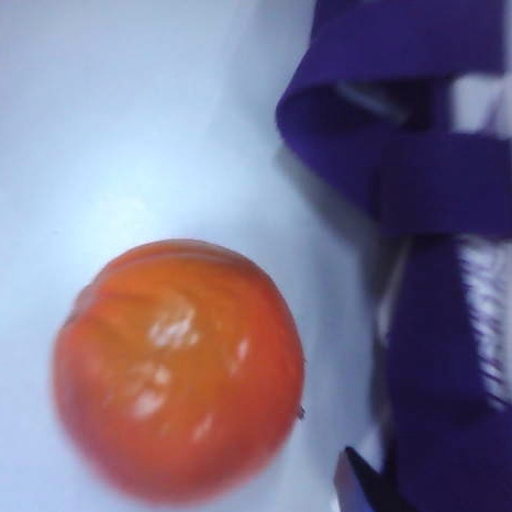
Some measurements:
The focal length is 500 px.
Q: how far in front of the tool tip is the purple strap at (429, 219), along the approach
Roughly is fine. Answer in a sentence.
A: The along-axis distance from the fingertips to the purple strap at (429, 219) works out to 4 inches.
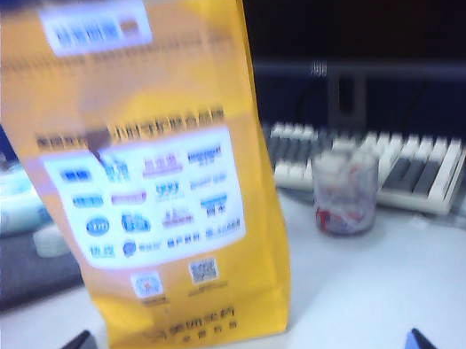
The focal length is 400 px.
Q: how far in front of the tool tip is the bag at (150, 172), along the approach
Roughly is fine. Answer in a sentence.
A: The along-axis distance from the fingertips to the bag at (150, 172) works out to 6 inches.
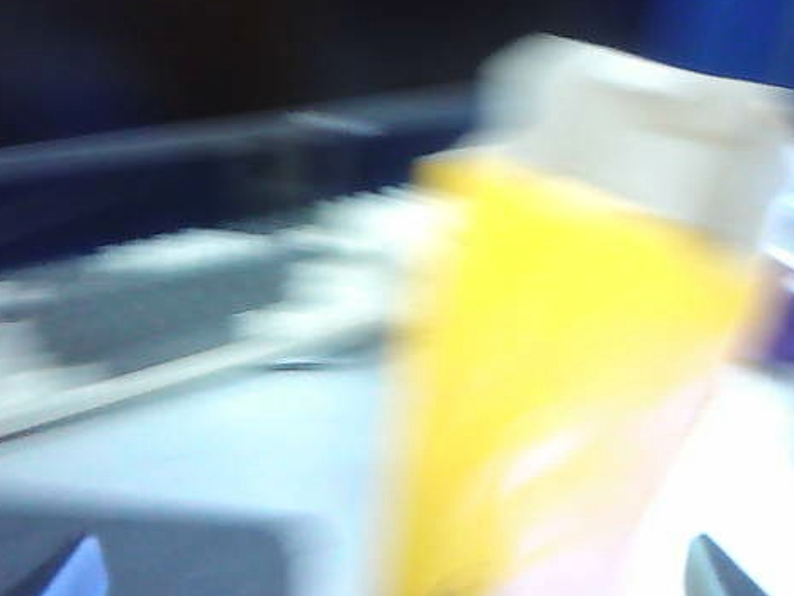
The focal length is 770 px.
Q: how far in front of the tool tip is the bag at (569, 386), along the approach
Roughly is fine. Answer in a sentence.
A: The along-axis distance from the fingertips to the bag at (569, 386) works out to 5 inches.
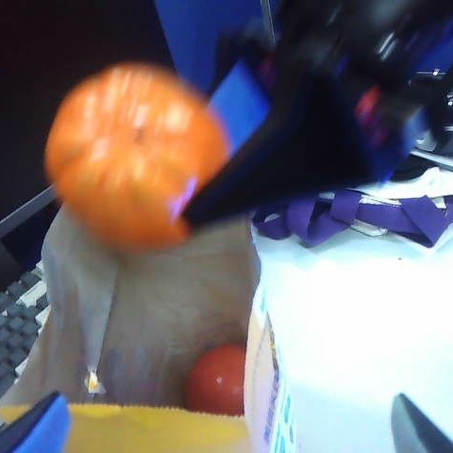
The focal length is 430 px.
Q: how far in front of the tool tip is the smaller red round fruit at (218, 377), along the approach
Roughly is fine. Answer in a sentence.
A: The along-axis distance from the fingertips to the smaller red round fruit at (218, 377) works out to 7 inches.
